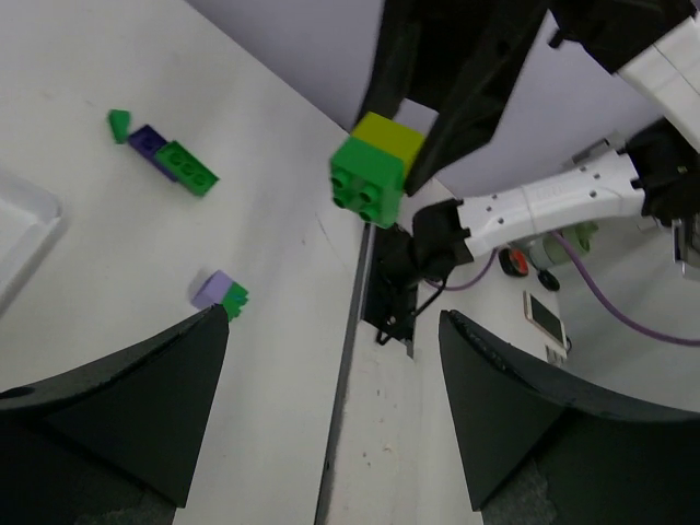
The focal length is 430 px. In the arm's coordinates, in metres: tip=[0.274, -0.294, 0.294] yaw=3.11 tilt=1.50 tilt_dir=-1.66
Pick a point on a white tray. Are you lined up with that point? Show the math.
White tray: at (30, 210)
Going straight down, the gripper lands at: (117, 443)
Gap right in the image ≈ -0.123 m
Gap up in the image ≈ 0.163 m
Image right, in the arm's axes = (cos(yaw), sin(yaw)) = (cos(3.11), sin(3.11)) = (-1.000, 0.032)
Image up, in the arm's axes = (-sin(yaw), cos(yaw)) = (-0.032, -1.000)
Move = gap right · image right + gap up · image up = -0.123 · (-1.000, 0.032) + 0.163 · (-0.032, -1.000) = (0.118, -0.167) m
Goal = tip + move = (0.274, -0.294) + (0.118, -0.167) = (0.392, -0.461) m
Distance to move = √(0.118² + (-0.167)²) = 0.204 m
Lined up (within 0.02 m)? 0.204 ≥ 0.02, so no
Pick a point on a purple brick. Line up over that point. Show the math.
Purple brick: at (212, 292)
Going straight down, the gripper lands at: (117, 443)
Gap right in the image ≈ 0.039 m
Gap up in the image ≈ 0.138 m
Image right, in the arm's axes = (cos(yaw), sin(yaw)) = (cos(3.11), sin(3.11)) = (-1.000, 0.032)
Image up, in the arm's axes = (-sin(yaw), cos(yaw)) = (-0.032, -1.000)
Move = gap right · image right + gap up · image up = 0.039 · (-1.000, 0.032) + 0.138 · (-0.032, -1.000) = (-0.043, -0.137) m
Goal = tip + move = (0.274, -0.294) + (-0.043, -0.137) = (0.231, -0.431) m
Distance to move = √((-0.043)² + (-0.137)²) = 0.144 m
Already lined up (within 0.02 m)? 0.144 ≥ 0.02, so no
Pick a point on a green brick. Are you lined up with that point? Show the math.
Green brick: at (178, 161)
Going straight down, the gripper lands at: (117, 443)
Gap right in the image ≈ -0.028 m, after correcting for the viewing angle (in raw pixels, the point is right of the landing spot)
Gap up in the image ≈ 0.278 m
Image right, in the arm's axes = (cos(yaw), sin(yaw)) = (cos(3.11), sin(3.11)) = (-1.000, 0.032)
Image up, in the arm's axes = (-sin(yaw), cos(yaw)) = (-0.032, -1.000)
Move = gap right · image right + gap up · image up = -0.028 · (-1.000, 0.032) + 0.278 · (-0.032, -1.000) = (0.019, -0.279) m
Goal = tip + move = (0.274, -0.294) + (0.019, -0.279) = (0.293, -0.573) m
Distance to move = √(0.019² + (-0.279)²) = 0.280 m
Lined up (within 0.02 m)? 0.280 ≥ 0.02, so no
